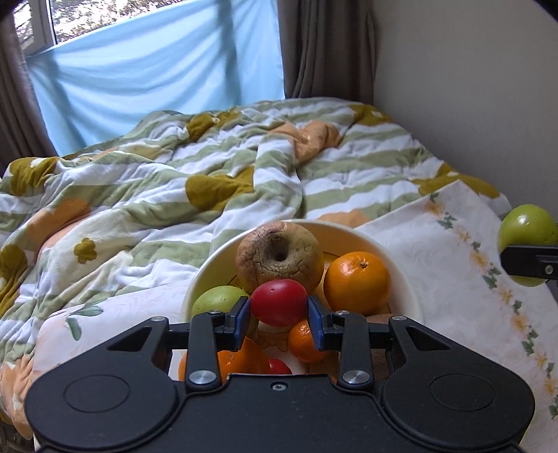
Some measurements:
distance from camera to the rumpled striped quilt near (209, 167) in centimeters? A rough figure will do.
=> 72 centimetres.
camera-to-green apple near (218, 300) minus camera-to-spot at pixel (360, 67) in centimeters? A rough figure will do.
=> -84 centimetres.
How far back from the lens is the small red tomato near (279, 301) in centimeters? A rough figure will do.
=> 13 centimetres.
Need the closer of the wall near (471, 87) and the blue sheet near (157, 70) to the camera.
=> The wall.
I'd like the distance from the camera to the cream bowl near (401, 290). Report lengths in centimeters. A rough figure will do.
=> 21 centimetres.
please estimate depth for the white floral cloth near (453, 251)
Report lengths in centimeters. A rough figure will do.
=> 26 centimetres.
